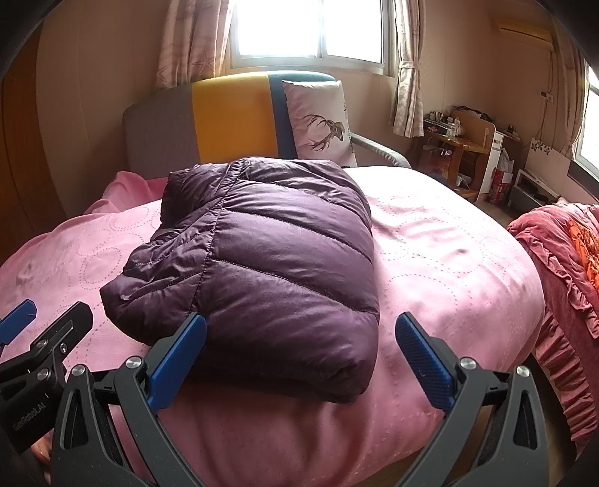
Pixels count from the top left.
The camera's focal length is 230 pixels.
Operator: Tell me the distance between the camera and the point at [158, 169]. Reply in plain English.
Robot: Looks like 0.913 m.
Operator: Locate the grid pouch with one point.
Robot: I can't spot any grid pouch.
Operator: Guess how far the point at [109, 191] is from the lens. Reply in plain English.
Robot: 0.689 m, roughly.
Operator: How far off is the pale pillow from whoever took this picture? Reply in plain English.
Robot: 0.981 m.
